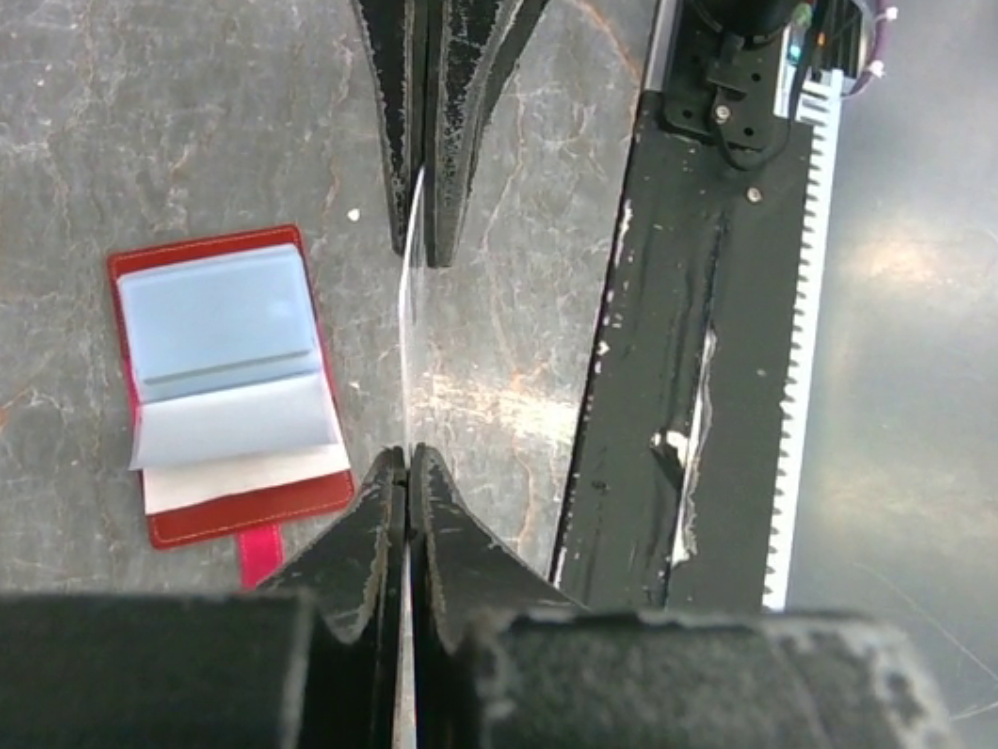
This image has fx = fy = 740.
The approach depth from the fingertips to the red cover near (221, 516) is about 101mm.
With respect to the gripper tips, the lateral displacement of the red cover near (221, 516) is 96mm left.
